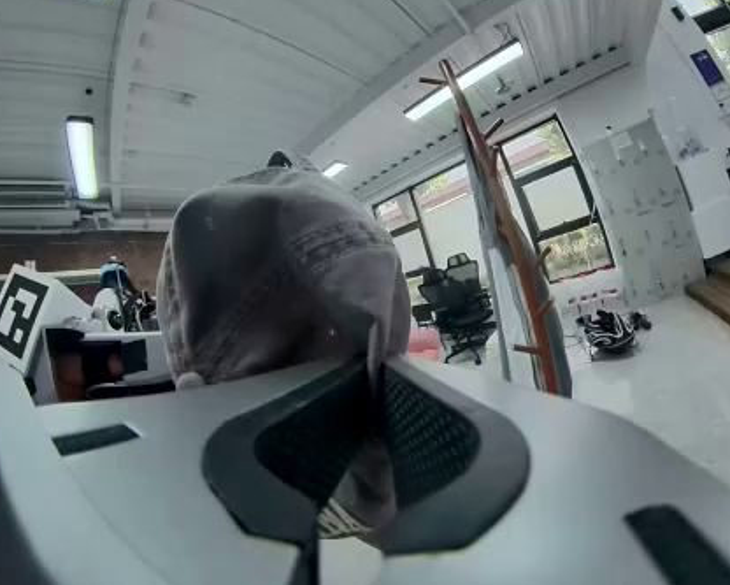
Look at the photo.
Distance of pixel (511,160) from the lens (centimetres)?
The depth is 330.4 centimetres.

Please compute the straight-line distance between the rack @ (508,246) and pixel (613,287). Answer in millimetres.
Somewhere around 3039 millimetres.

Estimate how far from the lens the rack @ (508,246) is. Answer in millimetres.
The camera is 714 millimetres from the rack @ (508,246).

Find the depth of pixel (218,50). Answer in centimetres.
Somewhere near 125.2 centimetres.

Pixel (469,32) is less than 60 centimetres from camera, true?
No.

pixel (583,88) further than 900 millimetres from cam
Yes.

